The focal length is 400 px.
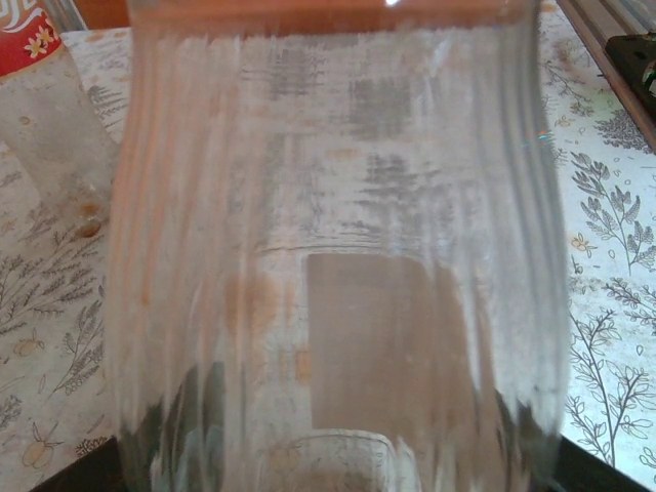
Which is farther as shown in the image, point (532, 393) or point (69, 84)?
point (69, 84)

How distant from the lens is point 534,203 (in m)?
0.260

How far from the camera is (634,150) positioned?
286 mm

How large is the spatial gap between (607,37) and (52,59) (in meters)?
0.484

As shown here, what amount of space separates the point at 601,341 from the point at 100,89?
0.530 metres

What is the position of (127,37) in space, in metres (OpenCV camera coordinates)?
(-0.290, -0.300, 0.571)

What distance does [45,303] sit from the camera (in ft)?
0.821

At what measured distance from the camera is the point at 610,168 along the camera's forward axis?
27.5 centimetres

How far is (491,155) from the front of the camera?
0.944 ft

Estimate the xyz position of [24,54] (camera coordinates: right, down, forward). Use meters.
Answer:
(-0.153, -0.096, 0.199)

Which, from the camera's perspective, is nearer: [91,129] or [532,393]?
[532,393]

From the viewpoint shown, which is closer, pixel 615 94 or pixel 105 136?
pixel 105 136

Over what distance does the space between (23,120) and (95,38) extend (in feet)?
1.538

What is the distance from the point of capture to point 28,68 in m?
0.203

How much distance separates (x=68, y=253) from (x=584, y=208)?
349 mm

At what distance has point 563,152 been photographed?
293 millimetres

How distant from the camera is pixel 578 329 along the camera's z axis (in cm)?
20.0

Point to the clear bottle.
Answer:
(338, 256)
